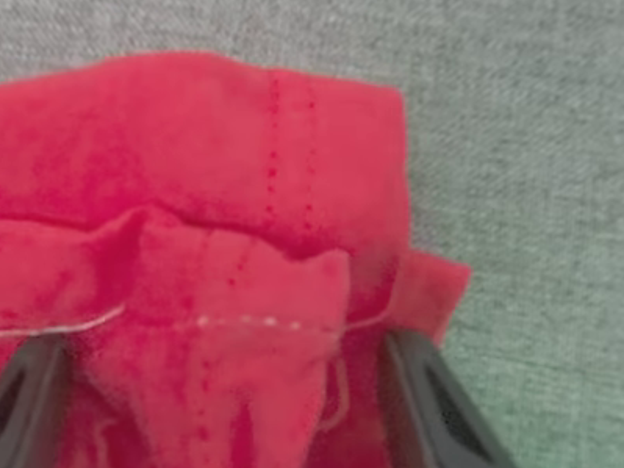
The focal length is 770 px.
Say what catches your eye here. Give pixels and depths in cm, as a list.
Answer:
- bunched red hem [219,287]: 9.2 cm

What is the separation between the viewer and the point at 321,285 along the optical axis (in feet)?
0.31

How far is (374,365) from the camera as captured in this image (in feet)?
0.33

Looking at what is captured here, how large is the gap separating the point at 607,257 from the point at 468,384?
0.087 ft

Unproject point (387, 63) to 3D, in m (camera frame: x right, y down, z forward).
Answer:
(0.011, -0.025, 0.118)

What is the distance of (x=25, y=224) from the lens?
0.10m

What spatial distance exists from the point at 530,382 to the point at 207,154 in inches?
2.10

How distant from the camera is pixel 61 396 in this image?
0.303 ft

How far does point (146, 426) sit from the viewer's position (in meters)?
0.09

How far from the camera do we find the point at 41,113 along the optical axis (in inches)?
3.83

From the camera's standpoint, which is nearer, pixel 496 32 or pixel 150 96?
pixel 150 96

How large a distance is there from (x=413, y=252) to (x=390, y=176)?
0.041 feet

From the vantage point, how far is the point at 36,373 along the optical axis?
0.09m

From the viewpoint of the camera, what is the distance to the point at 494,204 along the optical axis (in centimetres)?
11.4

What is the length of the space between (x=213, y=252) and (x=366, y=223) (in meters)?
0.02

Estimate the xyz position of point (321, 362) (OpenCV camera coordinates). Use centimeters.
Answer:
(0.1, 1.5, 9.2)
